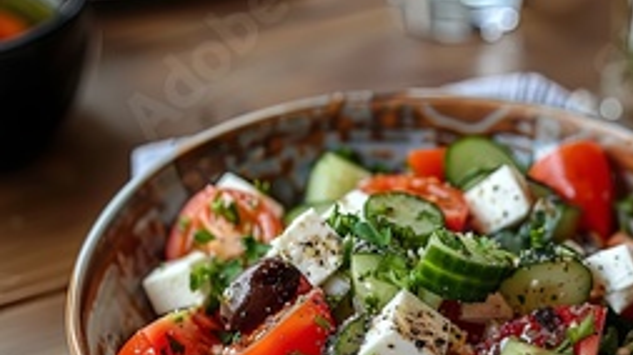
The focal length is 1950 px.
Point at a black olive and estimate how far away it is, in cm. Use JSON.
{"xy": [258, 293], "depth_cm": 67.0}
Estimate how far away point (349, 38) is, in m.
0.996
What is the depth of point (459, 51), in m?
0.990
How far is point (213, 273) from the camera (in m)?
0.707
